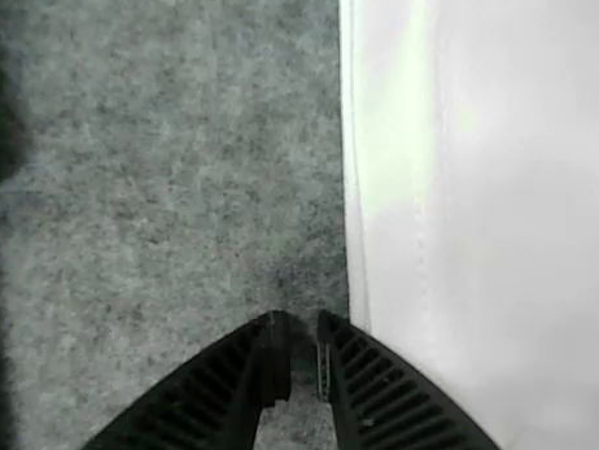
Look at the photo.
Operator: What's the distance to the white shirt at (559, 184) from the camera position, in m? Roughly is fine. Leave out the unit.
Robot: 0.11
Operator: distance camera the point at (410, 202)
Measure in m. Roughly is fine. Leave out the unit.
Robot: 0.11
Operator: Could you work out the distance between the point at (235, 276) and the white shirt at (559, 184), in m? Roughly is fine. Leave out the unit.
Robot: 0.07
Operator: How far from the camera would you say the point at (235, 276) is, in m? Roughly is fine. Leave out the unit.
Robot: 0.12
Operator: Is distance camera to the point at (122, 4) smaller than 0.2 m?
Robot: yes
